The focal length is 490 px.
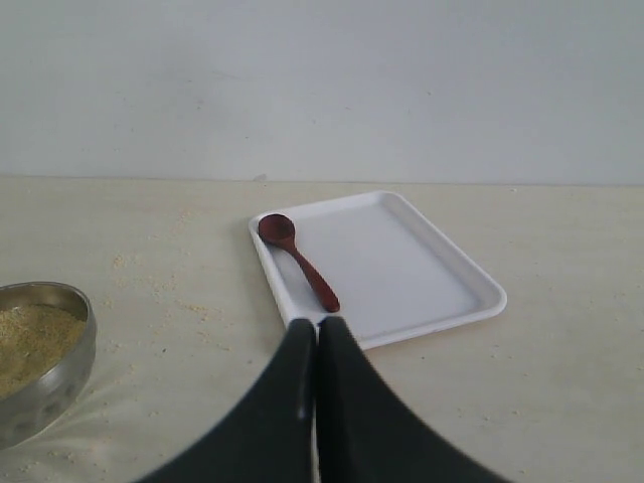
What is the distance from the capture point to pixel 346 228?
1.907 ft

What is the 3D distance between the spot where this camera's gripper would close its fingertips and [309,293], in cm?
35.7

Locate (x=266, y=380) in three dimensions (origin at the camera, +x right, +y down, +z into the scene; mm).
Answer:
(-9, 28, 86)

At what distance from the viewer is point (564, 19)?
0.553 meters

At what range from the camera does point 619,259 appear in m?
0.502

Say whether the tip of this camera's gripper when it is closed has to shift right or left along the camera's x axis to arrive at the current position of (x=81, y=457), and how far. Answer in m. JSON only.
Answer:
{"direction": "left", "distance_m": 0.159}

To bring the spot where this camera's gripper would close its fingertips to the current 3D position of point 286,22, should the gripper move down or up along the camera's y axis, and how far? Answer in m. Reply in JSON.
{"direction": "up", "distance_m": 0.271}

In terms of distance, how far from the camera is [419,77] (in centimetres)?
61.2

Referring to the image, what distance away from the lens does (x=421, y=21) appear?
578 millimetres

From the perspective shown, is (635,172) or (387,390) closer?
(387,390)

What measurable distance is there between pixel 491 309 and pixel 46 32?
25.19 inches

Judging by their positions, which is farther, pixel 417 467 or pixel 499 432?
pixel 499 432

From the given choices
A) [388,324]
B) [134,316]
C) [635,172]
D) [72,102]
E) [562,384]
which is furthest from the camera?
[72,102]

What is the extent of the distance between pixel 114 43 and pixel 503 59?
1.600 ft

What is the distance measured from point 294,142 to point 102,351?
1.220ft

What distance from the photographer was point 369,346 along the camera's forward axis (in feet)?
1.311

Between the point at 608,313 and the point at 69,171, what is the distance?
73.3 cm

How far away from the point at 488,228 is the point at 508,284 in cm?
10.6

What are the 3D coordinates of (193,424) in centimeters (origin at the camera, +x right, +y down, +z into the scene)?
(-8.9, 14.4, 35.2)

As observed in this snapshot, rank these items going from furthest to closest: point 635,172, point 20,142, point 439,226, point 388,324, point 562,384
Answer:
point 20,142 > point 635,172 > point 439,226 > point 388,324 > point 562,384

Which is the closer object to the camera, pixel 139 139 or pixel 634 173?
pixel 634 173

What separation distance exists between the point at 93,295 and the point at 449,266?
1.171 feet

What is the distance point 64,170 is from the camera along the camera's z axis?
0.768m

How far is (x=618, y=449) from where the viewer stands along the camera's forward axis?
31.8 cm

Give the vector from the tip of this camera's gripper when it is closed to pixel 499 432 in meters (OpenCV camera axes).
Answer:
(0.120, 0.110, 0.214)

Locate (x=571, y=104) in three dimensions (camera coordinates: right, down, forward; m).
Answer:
(0.301, -0.140, 0.600)

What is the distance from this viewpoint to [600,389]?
14.18 inches
